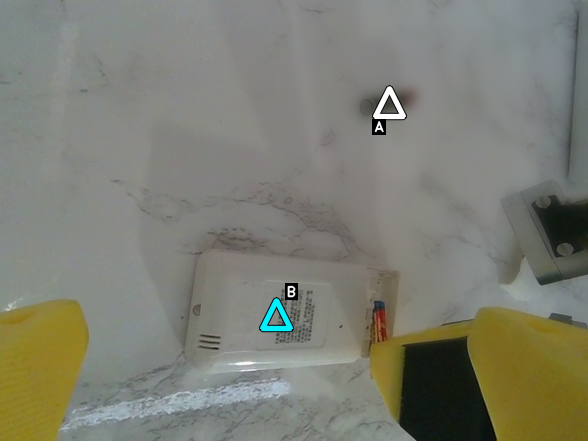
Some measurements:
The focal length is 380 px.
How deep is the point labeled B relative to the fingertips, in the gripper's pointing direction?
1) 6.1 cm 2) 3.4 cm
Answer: 1
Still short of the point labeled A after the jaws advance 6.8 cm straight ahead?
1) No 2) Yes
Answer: 2
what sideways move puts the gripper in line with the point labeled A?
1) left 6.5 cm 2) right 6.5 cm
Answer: 2
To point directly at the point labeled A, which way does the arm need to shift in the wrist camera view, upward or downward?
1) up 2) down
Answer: 1
